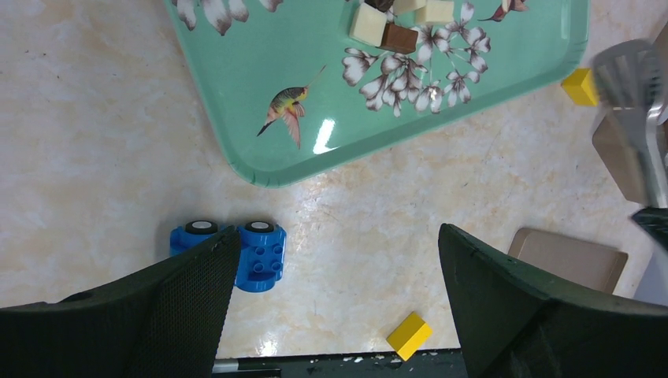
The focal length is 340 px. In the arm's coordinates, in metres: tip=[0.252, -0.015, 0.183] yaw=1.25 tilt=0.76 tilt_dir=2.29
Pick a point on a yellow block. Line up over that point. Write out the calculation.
Yellow block: at (580, 86)
Spot straight below the gripper: (258, 171)
Gap right in the picture ≈ 0.398 m
Gap up in the picture ≈ 0.083 m
Picture right, in the arm's axes = (cos(yaw), sin(yaw)) = (cos(1.25), sin(1.25)) = (0.315, 0.949)
Picture up, in the arm's axes = (-sin(yaw), cos(yaw)) = (-0.949, 0.315)
Move = gap right * picture right + gap up * picture up = 0.398 * (0.315, 0.949) + 0.083 * (-0.949, 0.315) = (0.047, 0.404) m
New position = tip + move = (0.252, -0.015) + (0.047, 0.404) = (0.299, 0.389) m
Distance to move = sqrt(0.047^2 + 0.404^2) = 0.407 m
Lined up to begin with (within 0.02 m)? 0.407 >= 0.02, so no
